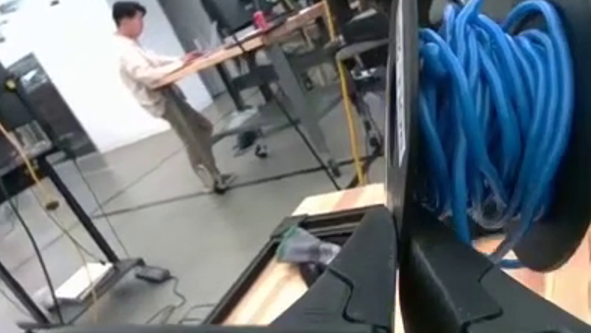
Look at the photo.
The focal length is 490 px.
- Which sits in front relative to the camera, the point at (20, 311) or the point at (363, 246)?
- The point at (363, 246).
- Depth reading at the point at (12, 323)?
- 10.2 feet.
- Give me the depth of the point at (162, 273).
- 9.6 feet.
- Work out how far the point at (279, 311) is from the camera's viewpoint.
- 2.5 feet.
- Tell me how far into the scene the point at (50, 141) sits, measured from the camera.
- 8.8 feet.
- What distance is there between the point at (50, 141) and the point at (368, 258)?
- 9.5 feet.
